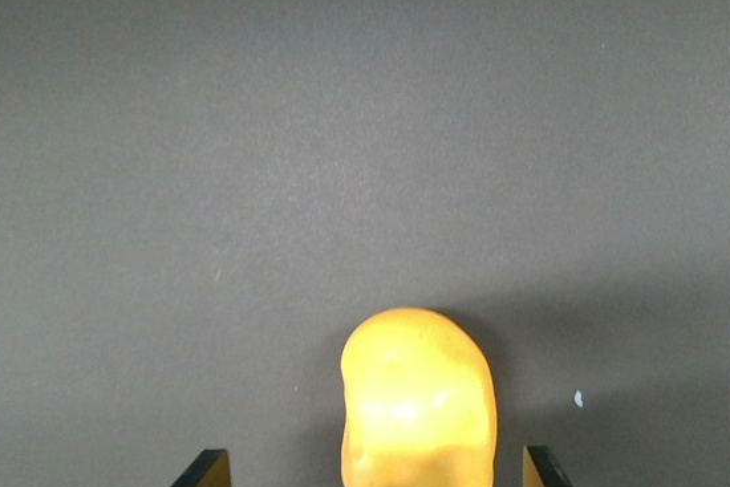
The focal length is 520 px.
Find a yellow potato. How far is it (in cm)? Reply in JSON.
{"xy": [421, 402], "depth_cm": 18.8}
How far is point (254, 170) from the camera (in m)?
0.229
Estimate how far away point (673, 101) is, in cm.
21.6
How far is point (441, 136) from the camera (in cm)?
22.3
